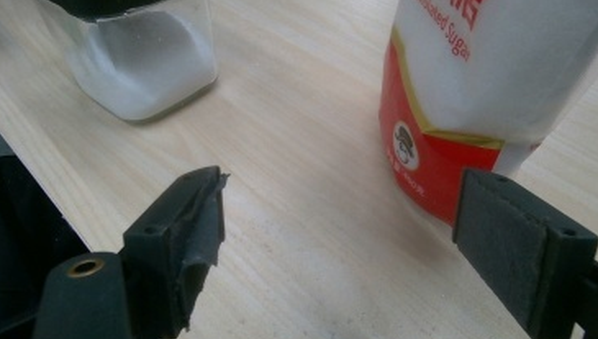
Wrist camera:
Need depth of the bag located at x=484, y=72 from the camera. [meters] Answer in JSON. -> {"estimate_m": 0.108}
For this image, determine the depth of the spot at x=431, y=297. [meters] Answer in JSON. -> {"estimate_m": 0.153}
Distance, the spot at x=292, y=128 to the spot at x=438, y=107? [meters] Answer in JSON. -> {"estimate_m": 0.103}
